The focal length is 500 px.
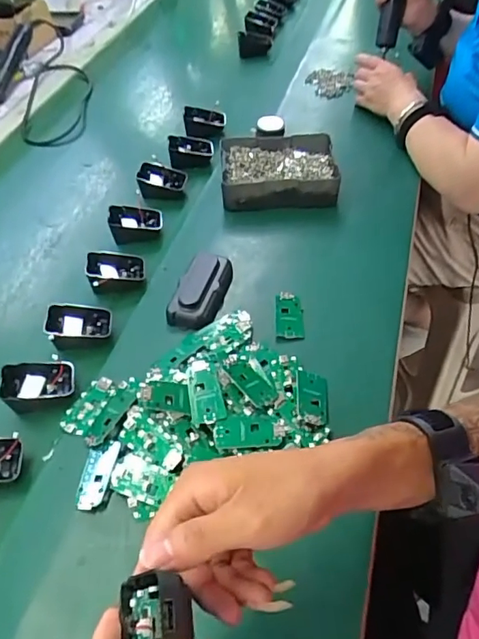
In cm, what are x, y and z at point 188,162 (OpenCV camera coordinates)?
(-7.8, -24.1, 77.4)

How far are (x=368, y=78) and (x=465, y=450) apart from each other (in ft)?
2.30

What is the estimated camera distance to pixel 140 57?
1.10 metres

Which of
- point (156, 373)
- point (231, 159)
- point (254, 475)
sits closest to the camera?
point (254, 475)

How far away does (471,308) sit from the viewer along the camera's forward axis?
937mm

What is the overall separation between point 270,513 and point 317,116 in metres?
0.78

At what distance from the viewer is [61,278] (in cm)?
64.6

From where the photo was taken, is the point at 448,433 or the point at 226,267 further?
the point at 226,267

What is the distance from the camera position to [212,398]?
1.568 feet

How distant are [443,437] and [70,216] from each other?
0.60m

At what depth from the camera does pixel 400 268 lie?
71.0cm

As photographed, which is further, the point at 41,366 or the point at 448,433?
the point at 41,366

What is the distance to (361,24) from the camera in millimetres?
1223

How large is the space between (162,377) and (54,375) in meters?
0.12

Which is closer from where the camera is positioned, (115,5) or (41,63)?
(41,63)

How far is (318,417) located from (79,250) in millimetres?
419

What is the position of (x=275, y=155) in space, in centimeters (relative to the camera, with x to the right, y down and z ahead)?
(5.2, -23.9, 73.7)

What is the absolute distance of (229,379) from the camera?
49.1 centimetres

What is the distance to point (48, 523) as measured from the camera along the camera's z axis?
43.6 cm

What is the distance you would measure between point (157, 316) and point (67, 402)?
150 millimetres

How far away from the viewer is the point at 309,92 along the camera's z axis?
3.051 feet

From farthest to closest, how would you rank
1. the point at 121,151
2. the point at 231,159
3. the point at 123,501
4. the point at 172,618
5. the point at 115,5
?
the point at 115,5 → the point at 121,151 → the point at 231,159 → the point at 123,501 → the point at 172,618

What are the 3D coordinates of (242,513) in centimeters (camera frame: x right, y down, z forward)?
(0.2, 10.2, 26.5)
